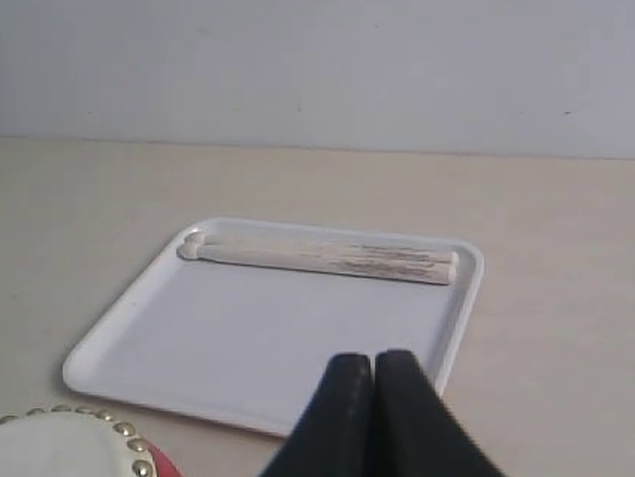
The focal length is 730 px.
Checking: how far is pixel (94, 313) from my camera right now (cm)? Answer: Roughly 58.7 centimeters.
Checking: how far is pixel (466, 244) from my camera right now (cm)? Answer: Roughly 57.2 centimeters.
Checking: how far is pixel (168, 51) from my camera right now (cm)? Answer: Roughly 75.2 centimeters.
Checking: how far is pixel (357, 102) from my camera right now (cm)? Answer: Roughly 70.5 centimeters.
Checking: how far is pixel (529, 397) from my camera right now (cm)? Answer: Roughly 43.7 centimeters.
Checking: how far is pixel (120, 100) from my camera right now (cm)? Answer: Roughly 82.2 centimeters.
